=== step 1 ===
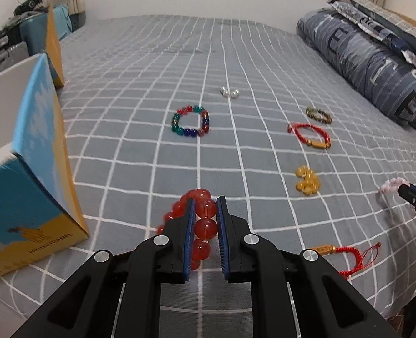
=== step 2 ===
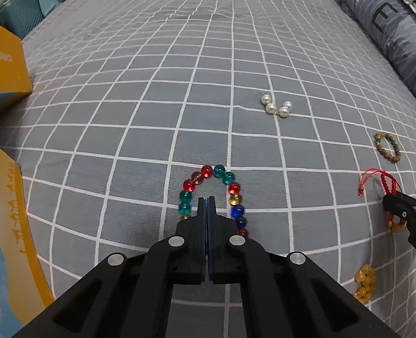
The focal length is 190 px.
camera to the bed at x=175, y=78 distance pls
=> 21.6 cm
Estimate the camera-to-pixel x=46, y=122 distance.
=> 17.4 cm
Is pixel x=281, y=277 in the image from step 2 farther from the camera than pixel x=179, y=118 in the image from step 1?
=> Nope
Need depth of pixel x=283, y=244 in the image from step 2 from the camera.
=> 13.2 cm
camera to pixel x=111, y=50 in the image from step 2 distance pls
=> 26.1 cm
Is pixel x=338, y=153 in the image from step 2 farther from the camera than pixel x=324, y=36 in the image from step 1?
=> Nope
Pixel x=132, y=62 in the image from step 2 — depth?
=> 23.7 cm
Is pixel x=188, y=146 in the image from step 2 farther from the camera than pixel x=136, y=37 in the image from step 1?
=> Nope
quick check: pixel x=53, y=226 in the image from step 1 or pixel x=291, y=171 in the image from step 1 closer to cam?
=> Pixel x=53, y=226 in the image from step 1
